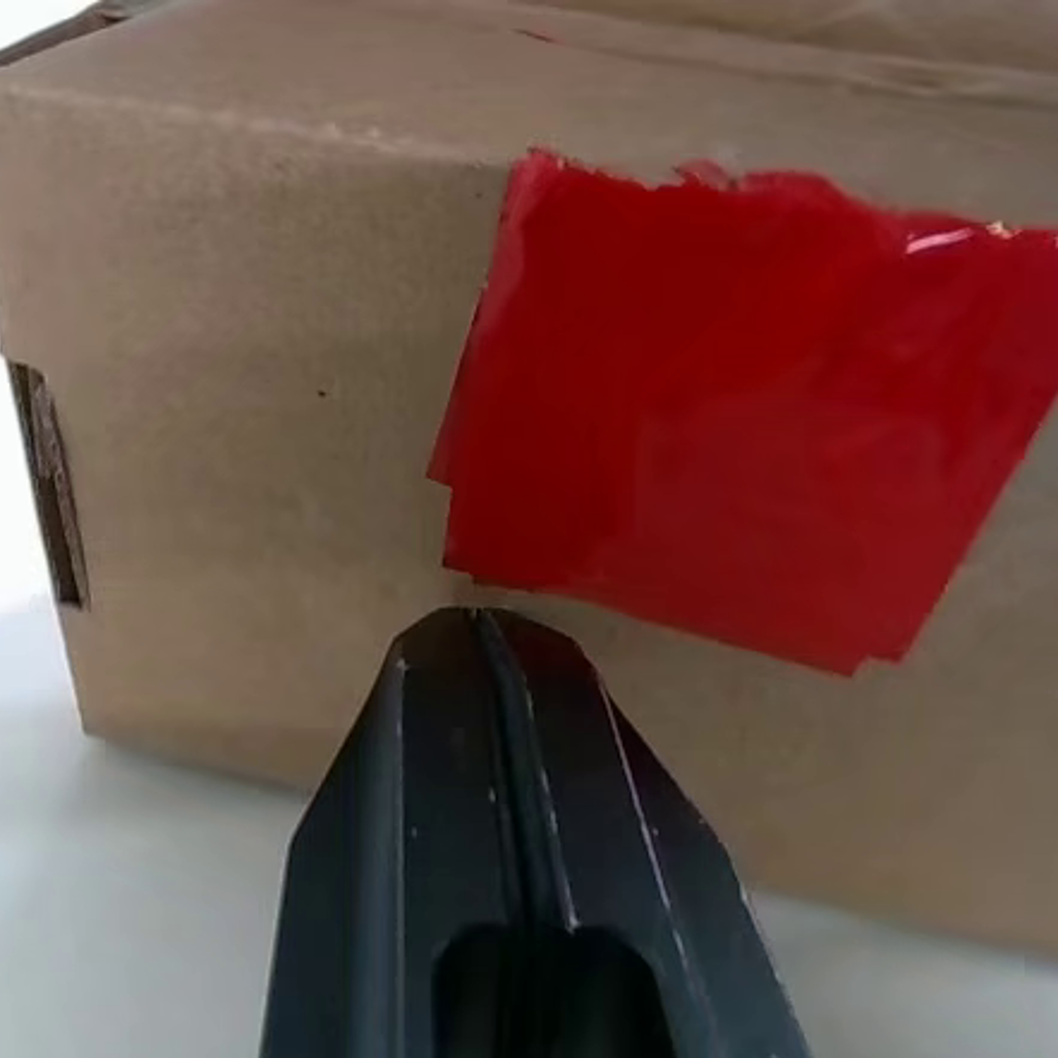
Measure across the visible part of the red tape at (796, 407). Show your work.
Physical span ≈ 4.1 cm
Opposite edges: (473, 325), (1016, 464)
Apparent span = √((1016 − 473)² + (464 − 325)²) = 561 px
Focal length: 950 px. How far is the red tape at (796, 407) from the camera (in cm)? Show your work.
Distance from the camera = focal length × physical span ÷ apparent span = 950 × 4.1 ÷ 561 = 6.9 cm
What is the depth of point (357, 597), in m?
0.098
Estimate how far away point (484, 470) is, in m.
0.080
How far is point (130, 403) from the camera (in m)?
0.092
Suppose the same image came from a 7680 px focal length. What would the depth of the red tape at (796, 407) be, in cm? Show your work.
Distance from the camera = focal length × physical span ÷ apparent span = 7680 × 4.1 ÷ 561 = 56.1 cm
